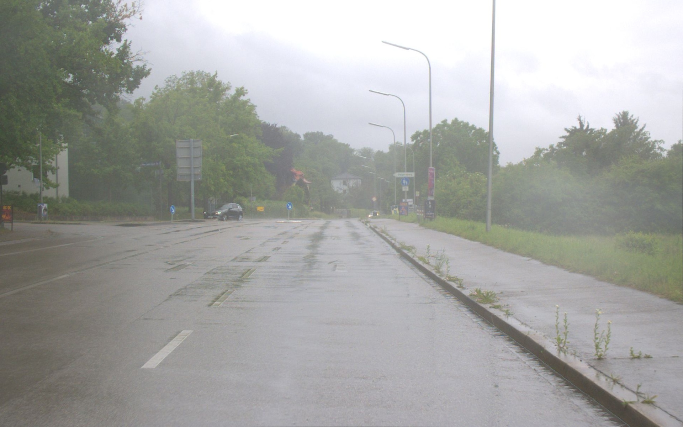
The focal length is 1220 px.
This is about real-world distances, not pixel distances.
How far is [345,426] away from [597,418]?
1.79 meters

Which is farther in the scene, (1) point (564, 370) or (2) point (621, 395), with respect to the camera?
(1) point (564, 370)

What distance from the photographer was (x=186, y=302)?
17.0 metres

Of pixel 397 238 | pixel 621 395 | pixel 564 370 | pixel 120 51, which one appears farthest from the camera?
pixel 120 51

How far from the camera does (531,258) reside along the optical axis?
2554cm

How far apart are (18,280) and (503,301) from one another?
9.03m

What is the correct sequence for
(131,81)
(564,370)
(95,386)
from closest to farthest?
1. (95,386)
2. (564,370)
3. (131,81)

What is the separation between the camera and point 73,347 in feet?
39.4

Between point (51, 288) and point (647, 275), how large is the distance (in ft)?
30.0

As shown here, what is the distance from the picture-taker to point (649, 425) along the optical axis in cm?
772

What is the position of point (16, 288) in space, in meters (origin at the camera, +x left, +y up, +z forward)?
(5.06, -1.24, 19.14)

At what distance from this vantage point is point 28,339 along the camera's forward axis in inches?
493

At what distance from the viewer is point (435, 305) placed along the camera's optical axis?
1708 cm

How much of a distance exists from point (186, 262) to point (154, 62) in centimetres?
3377

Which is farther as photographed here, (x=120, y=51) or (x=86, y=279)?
(x=120, y=51)

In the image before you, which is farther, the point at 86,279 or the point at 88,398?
the point at 86,279

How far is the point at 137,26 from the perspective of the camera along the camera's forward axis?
5554cm

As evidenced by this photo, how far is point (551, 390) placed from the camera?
9.79 m

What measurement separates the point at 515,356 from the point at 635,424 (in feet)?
11.5

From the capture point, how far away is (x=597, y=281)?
18663 mm

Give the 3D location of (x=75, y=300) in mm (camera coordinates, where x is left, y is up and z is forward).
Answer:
(3710, -1277, 17169)

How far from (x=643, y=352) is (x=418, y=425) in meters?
3.08

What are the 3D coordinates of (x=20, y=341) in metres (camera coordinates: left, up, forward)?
(3.23, -1.33, 12.36)
